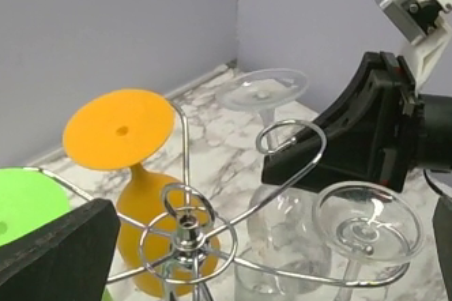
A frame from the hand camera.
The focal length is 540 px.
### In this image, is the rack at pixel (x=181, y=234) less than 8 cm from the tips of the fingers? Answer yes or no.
No.

